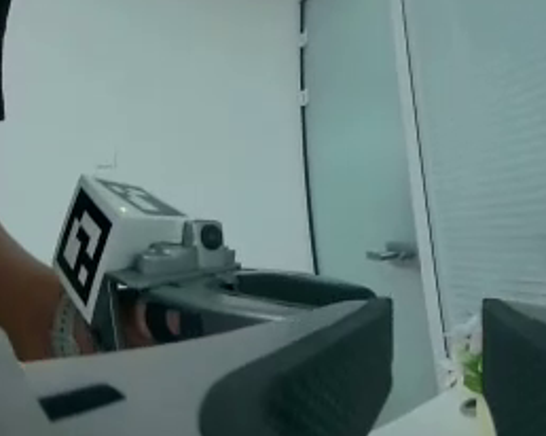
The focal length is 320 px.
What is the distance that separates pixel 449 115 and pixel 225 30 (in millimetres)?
1427

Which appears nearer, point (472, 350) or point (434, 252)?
point (472, 350)

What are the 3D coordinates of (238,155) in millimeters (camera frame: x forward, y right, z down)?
(1648, -177, -295)

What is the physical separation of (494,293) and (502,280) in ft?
0.133

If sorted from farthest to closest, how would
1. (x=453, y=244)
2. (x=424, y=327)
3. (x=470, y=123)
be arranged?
1. (x=424, y=327)
2. (x=453, y=244)
3. (x=470, y=123)

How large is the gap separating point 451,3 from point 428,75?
191mm

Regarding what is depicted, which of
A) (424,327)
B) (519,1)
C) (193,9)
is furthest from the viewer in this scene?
(193,9)

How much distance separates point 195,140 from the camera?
1620mm

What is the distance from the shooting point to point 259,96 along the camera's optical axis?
1.655m

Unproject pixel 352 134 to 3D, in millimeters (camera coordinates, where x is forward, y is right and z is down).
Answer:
(1138, 274, -302)

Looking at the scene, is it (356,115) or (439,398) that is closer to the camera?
(439,398)

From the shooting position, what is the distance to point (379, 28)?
0.884 m

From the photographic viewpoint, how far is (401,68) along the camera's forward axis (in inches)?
29.27

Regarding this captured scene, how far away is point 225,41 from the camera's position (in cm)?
162.4

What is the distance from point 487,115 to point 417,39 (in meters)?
0.327

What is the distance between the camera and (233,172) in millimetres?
1646

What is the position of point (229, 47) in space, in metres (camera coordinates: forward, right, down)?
(1.628, -0.282, -0.852)

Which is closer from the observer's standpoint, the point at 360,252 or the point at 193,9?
the point at 360,252

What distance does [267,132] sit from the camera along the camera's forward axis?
5.456ft

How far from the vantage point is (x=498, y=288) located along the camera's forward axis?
0.553 meters

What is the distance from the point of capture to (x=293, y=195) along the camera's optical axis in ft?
5.520

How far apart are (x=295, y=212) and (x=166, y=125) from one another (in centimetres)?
74.1

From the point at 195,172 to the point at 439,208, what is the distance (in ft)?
3.962
